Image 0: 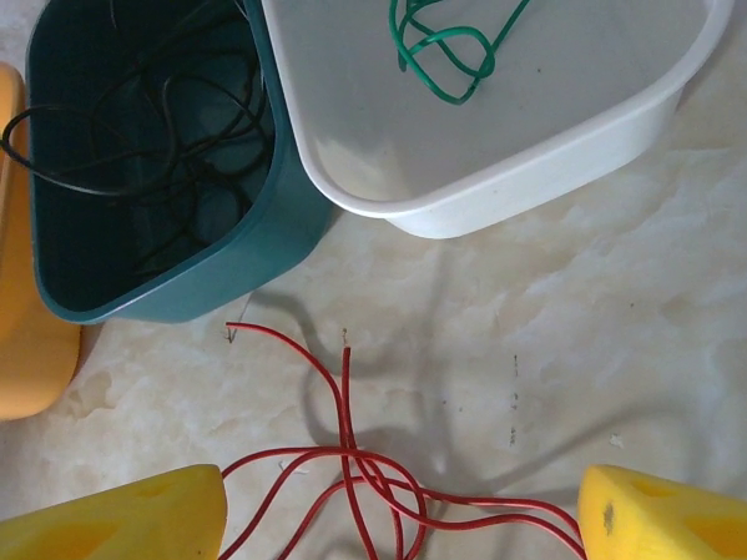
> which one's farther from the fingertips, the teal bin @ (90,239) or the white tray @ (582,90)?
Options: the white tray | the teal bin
the teal bin
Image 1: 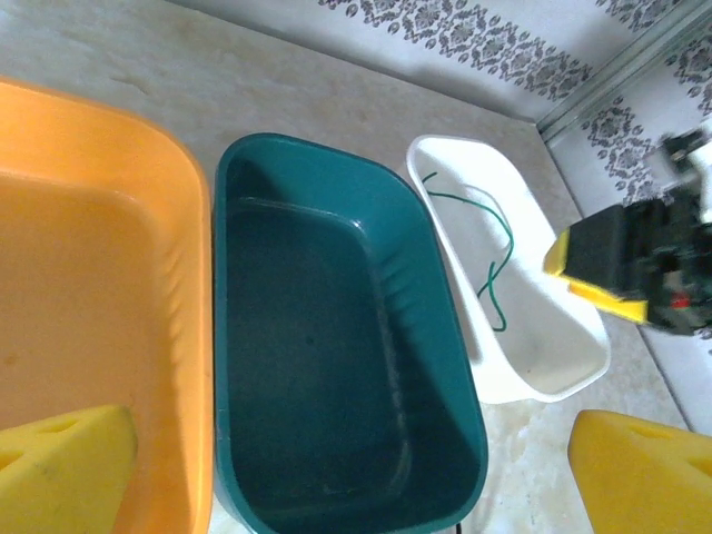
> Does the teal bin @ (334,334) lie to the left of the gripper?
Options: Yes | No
Yes
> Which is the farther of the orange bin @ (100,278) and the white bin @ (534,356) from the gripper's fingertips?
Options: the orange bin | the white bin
the white bin
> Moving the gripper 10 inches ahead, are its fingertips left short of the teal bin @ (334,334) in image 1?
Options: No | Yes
No
